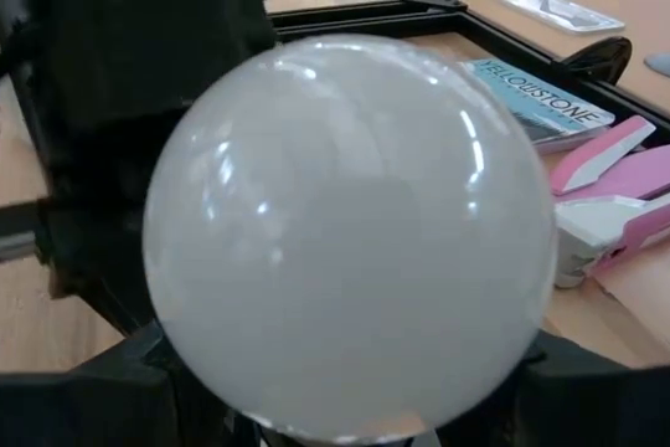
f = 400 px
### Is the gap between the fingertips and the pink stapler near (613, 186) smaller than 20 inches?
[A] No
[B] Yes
B

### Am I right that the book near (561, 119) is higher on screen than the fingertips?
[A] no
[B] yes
B

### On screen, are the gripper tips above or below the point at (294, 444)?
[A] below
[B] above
B

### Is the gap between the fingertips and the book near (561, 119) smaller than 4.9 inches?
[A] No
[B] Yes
A

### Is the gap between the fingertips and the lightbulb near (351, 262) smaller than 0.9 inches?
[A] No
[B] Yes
A

